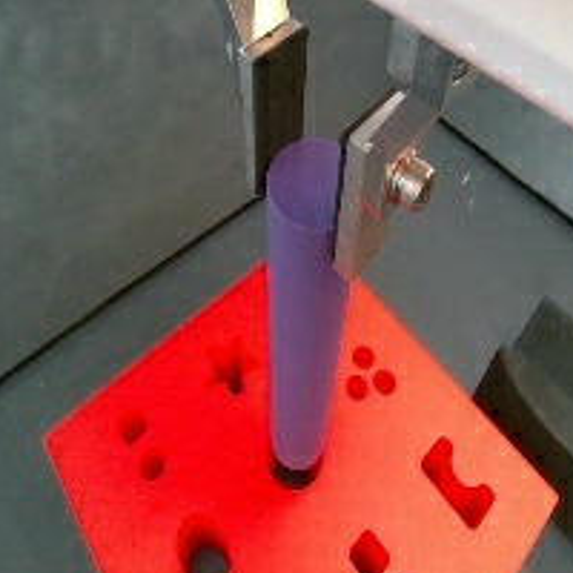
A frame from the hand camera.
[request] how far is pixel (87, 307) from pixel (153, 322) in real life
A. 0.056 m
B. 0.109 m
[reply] A
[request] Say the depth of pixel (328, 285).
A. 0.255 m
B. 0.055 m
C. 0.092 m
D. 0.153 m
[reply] D
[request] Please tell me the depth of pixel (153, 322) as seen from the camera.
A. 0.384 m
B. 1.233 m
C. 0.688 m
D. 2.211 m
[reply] A
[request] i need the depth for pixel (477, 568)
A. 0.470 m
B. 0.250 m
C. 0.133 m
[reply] B
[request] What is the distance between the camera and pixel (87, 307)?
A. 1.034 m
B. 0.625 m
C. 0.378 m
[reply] C
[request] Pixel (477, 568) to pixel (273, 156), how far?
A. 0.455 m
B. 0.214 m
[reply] B
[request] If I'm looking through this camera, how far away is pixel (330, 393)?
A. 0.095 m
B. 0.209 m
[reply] B
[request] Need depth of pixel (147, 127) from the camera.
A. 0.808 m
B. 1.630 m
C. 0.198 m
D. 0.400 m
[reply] D
